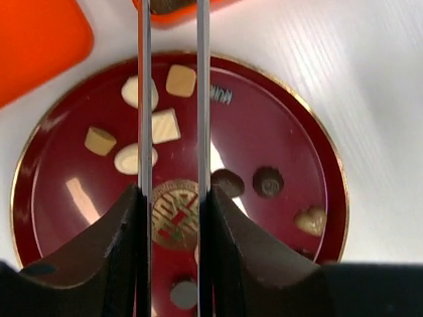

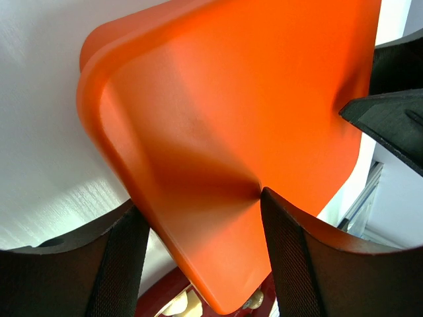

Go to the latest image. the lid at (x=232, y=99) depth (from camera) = 0.107m
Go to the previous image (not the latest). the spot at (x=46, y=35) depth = 0.333m
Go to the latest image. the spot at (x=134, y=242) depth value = 0.105m
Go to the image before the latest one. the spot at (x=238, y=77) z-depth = 0.350m
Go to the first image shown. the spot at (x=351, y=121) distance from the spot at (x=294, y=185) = 0.079m
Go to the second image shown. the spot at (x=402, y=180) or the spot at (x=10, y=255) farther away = The spot at (x=402, y=180)
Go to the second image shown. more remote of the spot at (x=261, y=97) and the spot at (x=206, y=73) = The spot at (x=261, y=97)
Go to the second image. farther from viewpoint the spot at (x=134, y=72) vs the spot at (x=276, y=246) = The spot at (x=276, y=246)
